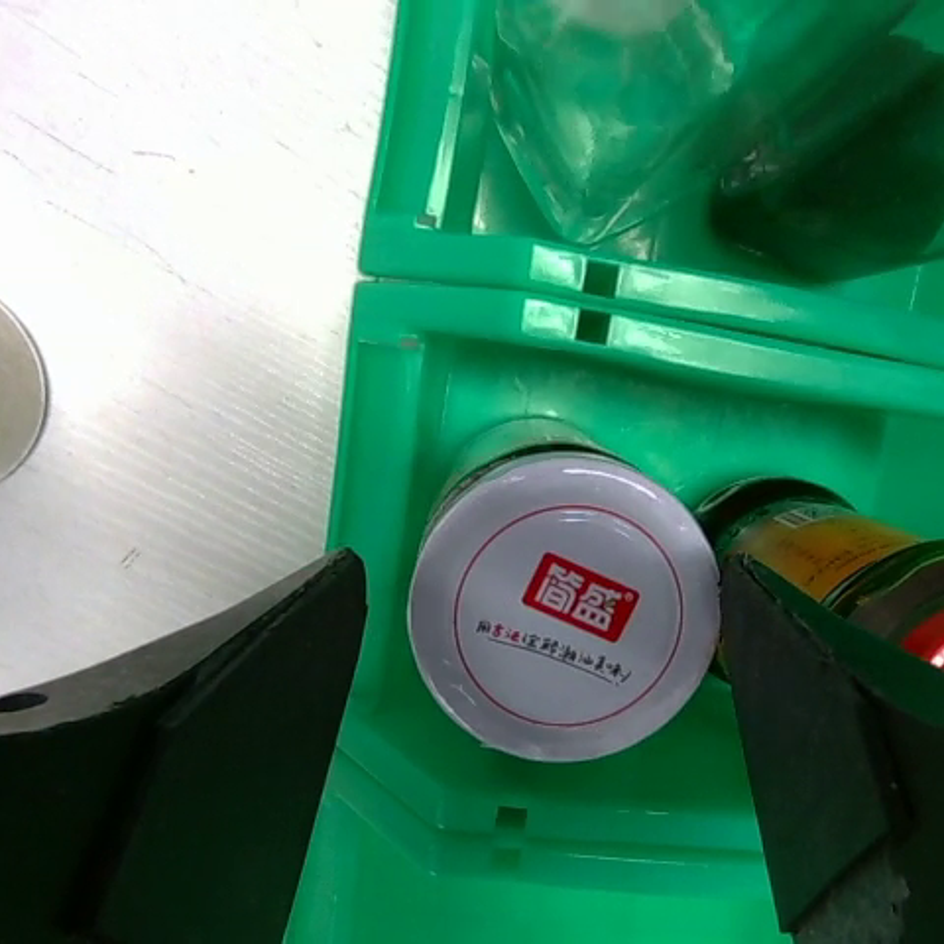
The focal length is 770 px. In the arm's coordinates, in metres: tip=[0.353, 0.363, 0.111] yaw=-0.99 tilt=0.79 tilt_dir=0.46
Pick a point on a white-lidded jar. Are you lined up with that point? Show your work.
White-lidded jar: pixel (563, 594)
Spot straight below the gripper: (542, 568)
Error right in the image: about 0.004 m
Error up in the image: about -0.005 m
Image right, in the arm's axes = (cos(yaw), sin(yaw)) = (cos(-0.99), sin(-0.99)) = (0.549, -0.836)
Image up, in the arm's axes = (-sin(yaw), cos(yaw)) = (0.836, 0.549)
Move = error right * image right + error up * image up = 0.004 * (0.549, -0.836) + (-0.005) * (0.836, 0.549) = (-0.002, -0.006) m
Target = tip + move = (0.353, 0.363) + (-0.002, -0.006) = (0.351, 0.357) m
Distance to move = sqrt((-0.002)^2 + (-0.006)^2) = 0.006 m
Lined up (within 0.02 m)? 0.006 < 0.02, so yes
